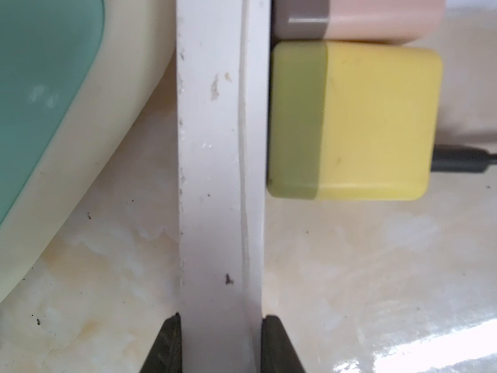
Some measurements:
With this view, which vertical direction should the gripper go to line up with the white power strip at (215, 120)?
Answer:
up
Estimate from the photo: is the yellow charger at (355, 122) within 0.034 m of the gripper's fingertips in a straight line?
Answer:
no
Which way across the photo must the yellow charger at (355, 122) be dragged so that it reaches the white power strip at (215, 120)? Answer right or left.
Answer:
left
